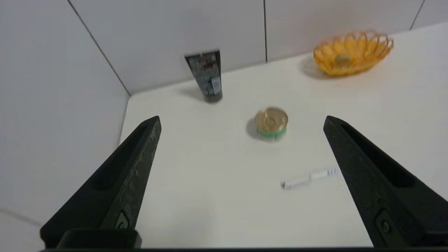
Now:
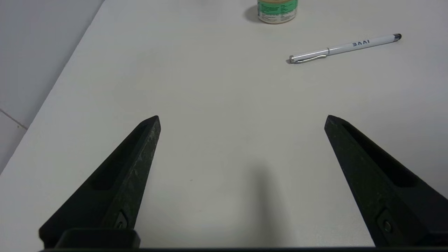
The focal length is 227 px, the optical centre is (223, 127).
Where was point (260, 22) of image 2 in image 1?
[259, 139]
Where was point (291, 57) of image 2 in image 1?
[284, 184]
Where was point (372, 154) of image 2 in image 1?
on the gripper
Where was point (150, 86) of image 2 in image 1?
[183, 207]
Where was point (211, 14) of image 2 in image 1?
[220, 127]
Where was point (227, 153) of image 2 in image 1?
out of view
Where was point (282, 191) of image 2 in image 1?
out of view
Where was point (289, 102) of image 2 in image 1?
[285, 228]
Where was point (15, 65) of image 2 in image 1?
hidden
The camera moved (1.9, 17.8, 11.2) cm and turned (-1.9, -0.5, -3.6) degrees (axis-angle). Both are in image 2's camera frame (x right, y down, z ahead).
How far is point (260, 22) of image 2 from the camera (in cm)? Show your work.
Match in image 1: (259, 139)
Lens distortion: small
With the camera's turn undone = (259, 139) rotated by (1.9, 0.5, 3.6) degrees = (260, 134)
Shift in y = 134 - 22 = 112 px
Pixels from centre = 134 - 127 = 7 px
Depth = (focal length * move down - pixels from centre * move ahead) / shift = (227 * 17.8 - 7 * 11.2) / 112 = (4040.6 - 78.4) / 112 = 3962.2 / 112 = 35.4 cm
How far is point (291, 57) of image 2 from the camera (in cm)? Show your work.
Match in image 1: (284, 184)
Lens distortion: small
With the camera's turn undone = (284, 184) rotated by (1.9, 0.5, 3.6) degrees = (282, 180)
Shift in y = 180 - 57 = 123 px
Pixels from centre = 180 - 127 = 53 px
Depth = (focal length * move down - pixels from centre * move ahead) / shift = (227 * 17.8 - 53 * 11.2) / 123 = (4040.6 - 593.6) / 123 = 3447 / 123 = 28.0 cm
